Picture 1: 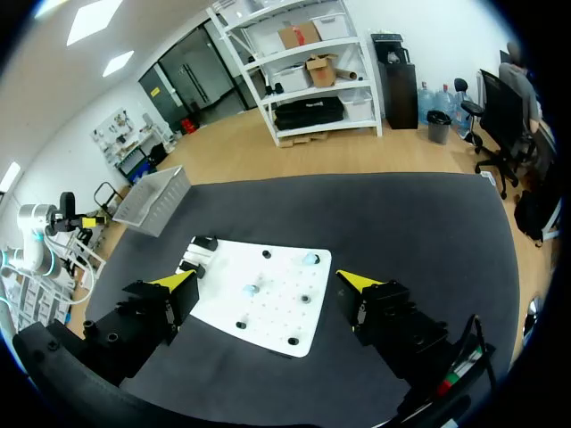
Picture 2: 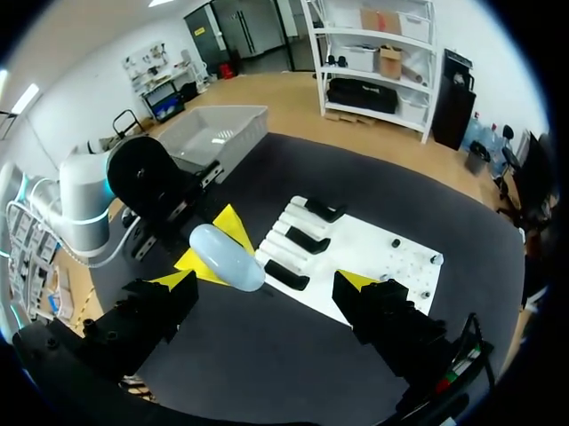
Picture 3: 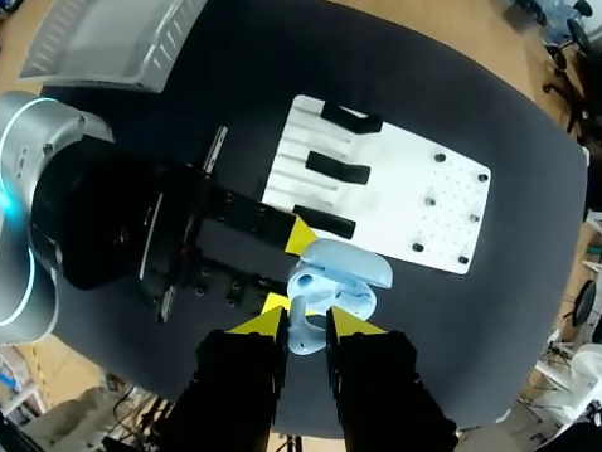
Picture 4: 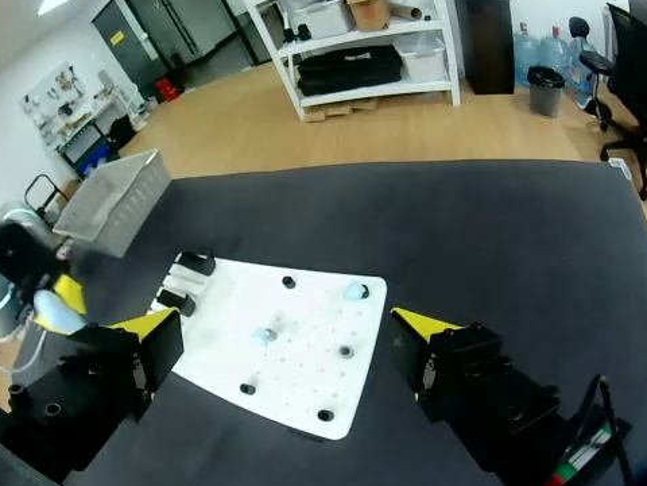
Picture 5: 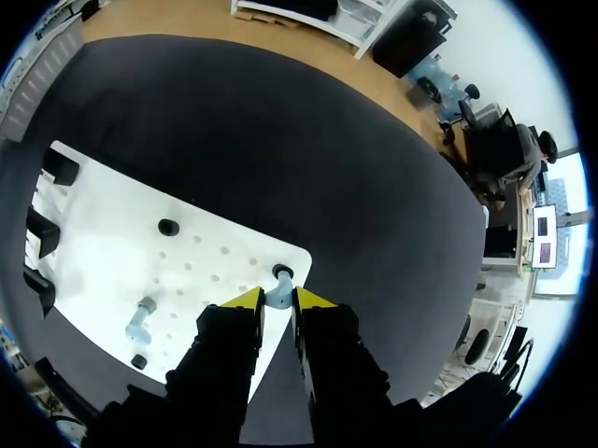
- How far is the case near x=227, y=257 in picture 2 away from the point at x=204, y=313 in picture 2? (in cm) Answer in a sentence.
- It's about 22.7 cm.
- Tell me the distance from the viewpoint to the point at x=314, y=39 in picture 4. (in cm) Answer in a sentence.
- It's roughly 144.0 cm from the lens.
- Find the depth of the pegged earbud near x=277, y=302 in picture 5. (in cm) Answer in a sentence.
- It's roughly 9.4 cm from the lens.
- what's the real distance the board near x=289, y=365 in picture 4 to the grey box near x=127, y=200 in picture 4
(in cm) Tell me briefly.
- Looks like 43.3 cm.
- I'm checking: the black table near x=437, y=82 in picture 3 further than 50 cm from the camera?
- No.
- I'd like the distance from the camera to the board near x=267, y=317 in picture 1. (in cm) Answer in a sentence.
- I'd estimate 23.4 cm.
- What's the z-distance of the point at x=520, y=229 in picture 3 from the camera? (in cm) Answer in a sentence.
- The camera is 33.1 cm from the point at x=520, y=229 in picture 3.
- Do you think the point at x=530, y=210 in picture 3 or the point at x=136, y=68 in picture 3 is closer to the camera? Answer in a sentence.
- Pretty sure it's the point at x=136, y=68 in picture 3.
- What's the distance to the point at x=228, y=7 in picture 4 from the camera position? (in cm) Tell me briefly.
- Somewhere near 253.1 cm.
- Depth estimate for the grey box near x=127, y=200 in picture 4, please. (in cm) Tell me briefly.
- About 44.5 cm.
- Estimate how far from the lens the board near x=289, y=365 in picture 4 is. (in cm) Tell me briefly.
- Somewhere near 25.5 cm.
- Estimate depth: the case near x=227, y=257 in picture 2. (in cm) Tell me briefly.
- 10.4 cm.
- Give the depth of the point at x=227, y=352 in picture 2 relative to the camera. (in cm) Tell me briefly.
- Looks like 21.4 cm.
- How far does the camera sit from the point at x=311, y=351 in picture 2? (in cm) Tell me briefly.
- 19.7 cm or so.
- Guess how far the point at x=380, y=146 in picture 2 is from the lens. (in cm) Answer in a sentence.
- The depth is 140.0 cm.
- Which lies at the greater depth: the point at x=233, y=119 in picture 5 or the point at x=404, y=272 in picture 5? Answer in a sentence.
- I'd go with the point at x=404, y=272 in picture 5.
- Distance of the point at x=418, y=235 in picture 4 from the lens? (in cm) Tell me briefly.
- 30.1 cm from the camera.
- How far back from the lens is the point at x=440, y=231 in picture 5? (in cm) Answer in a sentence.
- I'd say 18.9 cm.
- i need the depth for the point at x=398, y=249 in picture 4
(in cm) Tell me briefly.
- 29.9 cm from the camera.
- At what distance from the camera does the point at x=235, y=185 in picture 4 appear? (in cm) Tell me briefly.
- 46.0 cm, roughly.
